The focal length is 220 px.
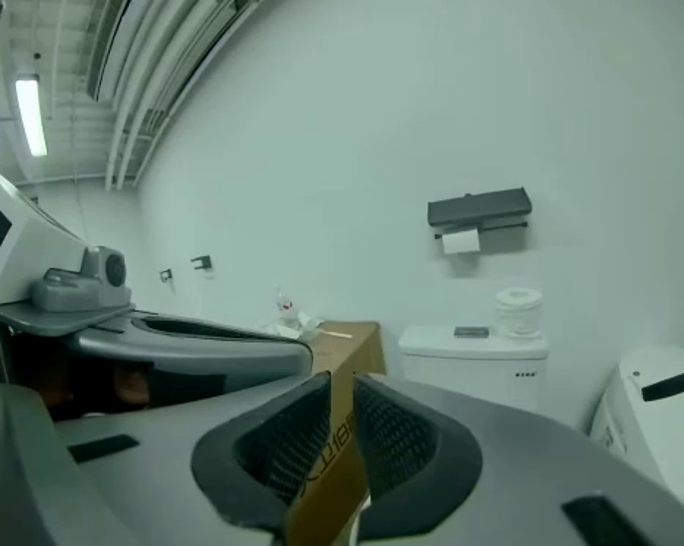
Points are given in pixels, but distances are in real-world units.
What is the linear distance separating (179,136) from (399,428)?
2.33 metres

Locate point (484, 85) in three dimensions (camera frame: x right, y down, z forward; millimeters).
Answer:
(439, -575, 483)

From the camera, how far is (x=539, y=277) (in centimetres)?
54.8

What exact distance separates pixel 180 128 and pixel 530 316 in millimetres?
2441

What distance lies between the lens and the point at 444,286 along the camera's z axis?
0.72m

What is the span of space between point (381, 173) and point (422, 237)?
10.54 inches

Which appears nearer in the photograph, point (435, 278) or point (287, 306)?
point (435, 278)

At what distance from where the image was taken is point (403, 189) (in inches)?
27.87

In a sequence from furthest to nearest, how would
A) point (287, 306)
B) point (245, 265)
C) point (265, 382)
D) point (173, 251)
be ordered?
point (173, 251) > point (245, 265) > point (287, 306) > point (265, 382)

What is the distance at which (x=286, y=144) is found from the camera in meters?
0.91

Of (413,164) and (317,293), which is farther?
(317,293)

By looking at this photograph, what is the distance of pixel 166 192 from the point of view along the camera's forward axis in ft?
5.79

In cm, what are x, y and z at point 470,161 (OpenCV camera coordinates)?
(39.4, -33.9, 57.7)

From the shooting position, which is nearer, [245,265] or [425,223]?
[425,223]

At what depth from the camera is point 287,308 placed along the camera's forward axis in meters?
0.99

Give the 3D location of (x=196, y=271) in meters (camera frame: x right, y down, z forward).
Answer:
(-1.230, -0.009, 1.678)

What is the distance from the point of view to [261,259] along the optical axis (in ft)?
3.85

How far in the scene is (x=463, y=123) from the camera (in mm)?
554

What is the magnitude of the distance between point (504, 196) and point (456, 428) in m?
0.68

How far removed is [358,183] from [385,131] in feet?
0.70

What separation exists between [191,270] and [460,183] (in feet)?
6.79

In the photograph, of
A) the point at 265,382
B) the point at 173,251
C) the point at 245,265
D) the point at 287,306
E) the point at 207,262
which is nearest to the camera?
the point at 265,382

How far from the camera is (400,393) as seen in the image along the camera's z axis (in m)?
0.09
